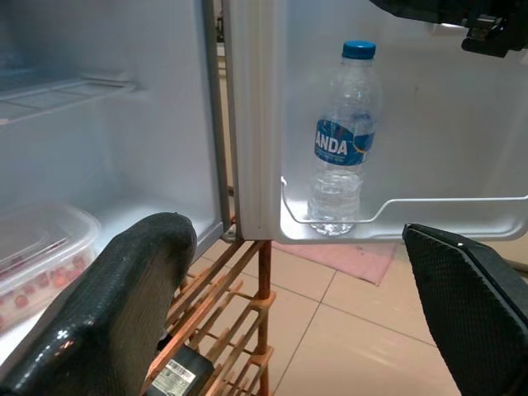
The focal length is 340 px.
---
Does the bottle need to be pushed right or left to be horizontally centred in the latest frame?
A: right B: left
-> B
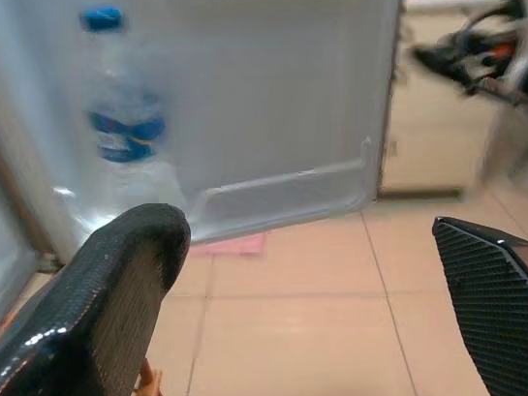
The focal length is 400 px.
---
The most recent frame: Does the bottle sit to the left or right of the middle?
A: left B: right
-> A
